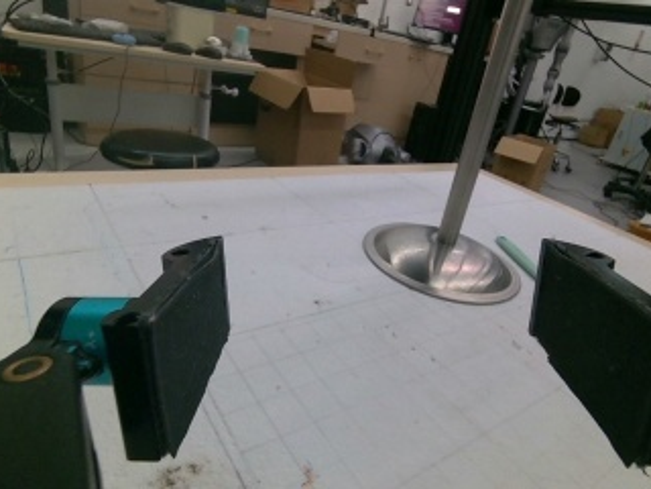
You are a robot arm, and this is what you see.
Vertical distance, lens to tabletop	18.3 cm
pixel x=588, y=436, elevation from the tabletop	0.0 cm
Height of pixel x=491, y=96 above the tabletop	15.1 cm
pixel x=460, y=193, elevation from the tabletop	6.8 cm
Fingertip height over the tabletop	12.8 cm
